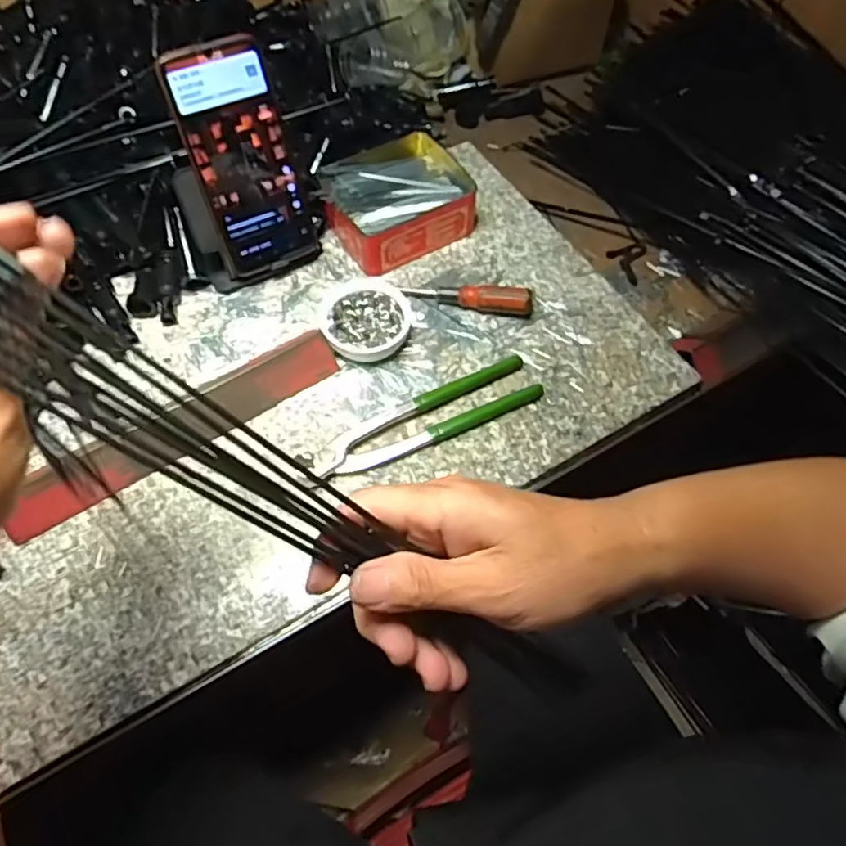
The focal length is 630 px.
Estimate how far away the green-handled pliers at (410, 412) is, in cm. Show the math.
Edge pixels: (320, 478), (541, 385)
Physical span across the line of sight ≈ 18.3 cm
Span in the image = √((541 − 320)² + (478 − 385)²) = 240 px
Depth = focal length × physical span / span in the image = 630 × 18.3 / 240 = 48.0 cm
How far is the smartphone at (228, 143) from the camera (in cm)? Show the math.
Edge pixels: (202, 44), (279, 272)
Physical span across the line of sight ≈ 19.1 cm
Span in the image = √((279 − 202)² + (272 − 44)²) = 241 px
Depth = focal length × physical span / span in the image = 630 × 19.1 / 241 = 49.9 cm
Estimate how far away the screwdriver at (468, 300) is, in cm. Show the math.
Edge pixels: (399, 288), (533, 304)
Physical span across the line of sight ≈ 11.6 cm
Span in the image = √((533 − 399)² + (304 − 288)²) = 135 px
Depth = focal length × physical span / span in the image = 630 × 11.6 / 135 = 54.1 cm
